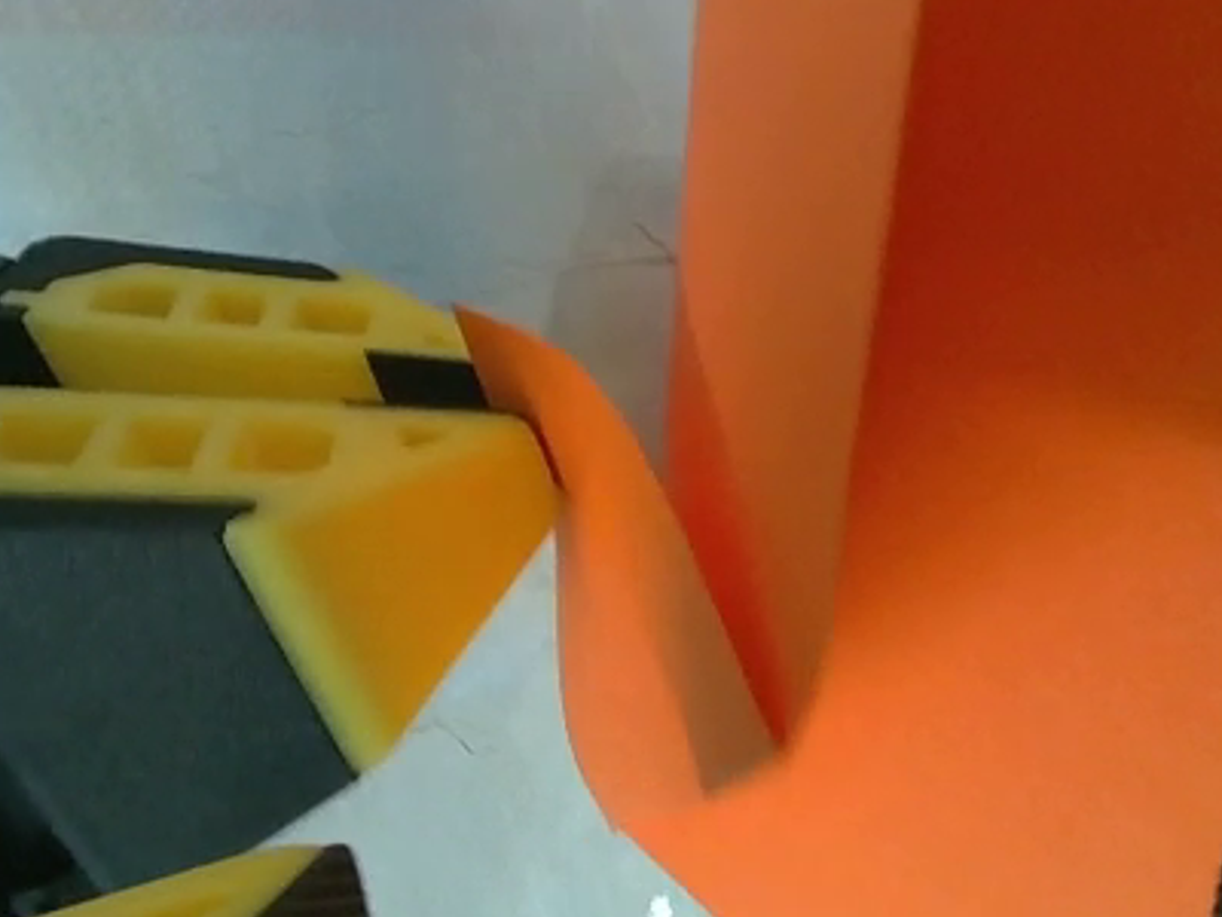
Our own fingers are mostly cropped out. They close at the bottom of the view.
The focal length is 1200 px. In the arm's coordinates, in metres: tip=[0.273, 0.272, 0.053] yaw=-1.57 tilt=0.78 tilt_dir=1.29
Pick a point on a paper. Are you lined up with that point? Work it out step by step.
Paper: at (1183, 325)
Going straight down, the gripper lands at: (1080, 708)
Error right in the image ≈ 0.009 m
Error up in the image ≈ 0.040 m
Image right, in the arm's axes = (cos(yaw), sin(yaw)) = (cos(-1.57), sin(-1.57)) = (0.001, -1.000)
Image up, in the arm's axes = (-sin(yaw), cos(yaw)) = (1.000, 0.001)
Move = error right × image right + error up × image up = 0.009 × (0.001, -1.000) + 0.040 × (1.000, 0.001) = (0.040, -0.009) m
Target = tip + move = (0.273, 0.272) + (0.040, -0.009) = (0.313, 0.263) m
Length of the move = √(0.040² + (-0.009)²) = 0.041 m
Lined up (within 0.02 m)? 0.041 ≥ 0.02, so no
